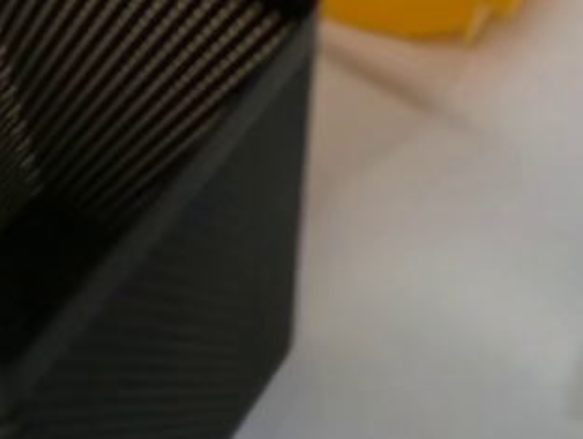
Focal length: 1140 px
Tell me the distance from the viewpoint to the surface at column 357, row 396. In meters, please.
0.253

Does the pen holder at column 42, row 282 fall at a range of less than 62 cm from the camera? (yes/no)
Yes

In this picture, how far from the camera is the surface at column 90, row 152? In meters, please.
0.241

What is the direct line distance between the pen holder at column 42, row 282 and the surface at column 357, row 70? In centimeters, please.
10.0

